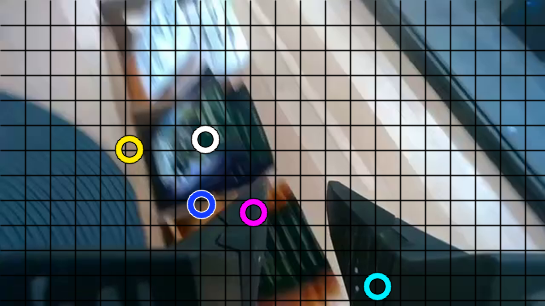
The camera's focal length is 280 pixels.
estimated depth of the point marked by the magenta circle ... 7.8 centimeters.
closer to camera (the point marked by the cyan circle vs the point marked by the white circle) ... The point marked by the cyan circle.
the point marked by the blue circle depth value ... 16.7 centimeters.
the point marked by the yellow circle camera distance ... 17.4 centimeters.
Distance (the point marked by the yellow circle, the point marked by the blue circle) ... 5.8 centimeters.
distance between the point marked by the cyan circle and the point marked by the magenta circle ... 3.6 centimeters.
